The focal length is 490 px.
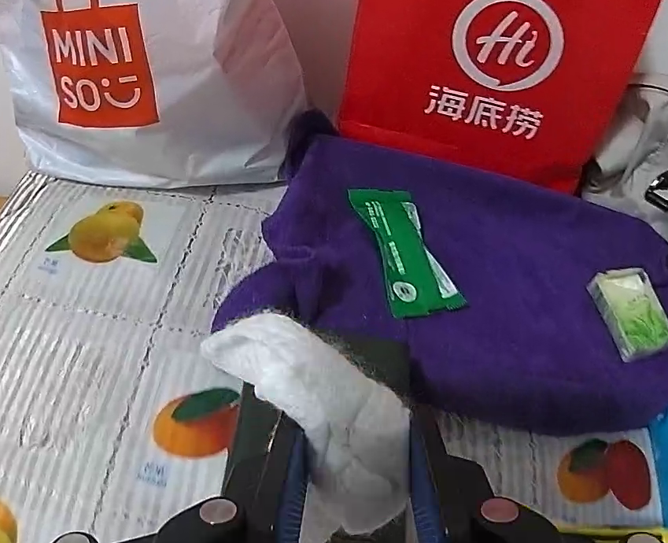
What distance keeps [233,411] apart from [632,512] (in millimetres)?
269

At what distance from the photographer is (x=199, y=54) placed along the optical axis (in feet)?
0.862

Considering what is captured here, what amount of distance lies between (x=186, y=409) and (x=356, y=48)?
28.1cm

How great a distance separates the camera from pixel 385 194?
0.391 m

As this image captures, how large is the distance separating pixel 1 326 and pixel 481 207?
38.8cm

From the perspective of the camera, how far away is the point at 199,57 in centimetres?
26.4

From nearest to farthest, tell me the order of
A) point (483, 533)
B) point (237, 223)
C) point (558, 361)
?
point (483, 533) < point (558, 361) < point (237, 223)

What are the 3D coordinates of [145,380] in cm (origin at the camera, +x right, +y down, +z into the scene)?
(-11.3, 6.4, 26.8)

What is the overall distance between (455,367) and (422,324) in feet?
0.188

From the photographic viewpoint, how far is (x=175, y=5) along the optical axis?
238 mm

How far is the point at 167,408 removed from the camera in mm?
259

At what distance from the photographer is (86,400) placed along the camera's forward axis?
252 millimetres

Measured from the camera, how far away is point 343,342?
0.762 feet

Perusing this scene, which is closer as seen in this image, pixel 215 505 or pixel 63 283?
pixel 215 505

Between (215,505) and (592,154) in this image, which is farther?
(592,154)

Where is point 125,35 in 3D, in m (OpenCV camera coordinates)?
(-0.126, -0.143, 0.247)

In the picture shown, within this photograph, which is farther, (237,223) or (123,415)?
(237,223)

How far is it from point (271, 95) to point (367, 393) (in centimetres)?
27.9

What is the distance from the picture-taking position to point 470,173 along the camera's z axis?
0.397 metres

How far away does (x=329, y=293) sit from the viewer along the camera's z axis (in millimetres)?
321

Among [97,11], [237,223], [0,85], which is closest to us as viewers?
[97,11]

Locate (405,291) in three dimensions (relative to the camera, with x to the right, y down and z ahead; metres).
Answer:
(0.049, 0.014, 0.332)

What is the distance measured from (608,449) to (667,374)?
0.085m
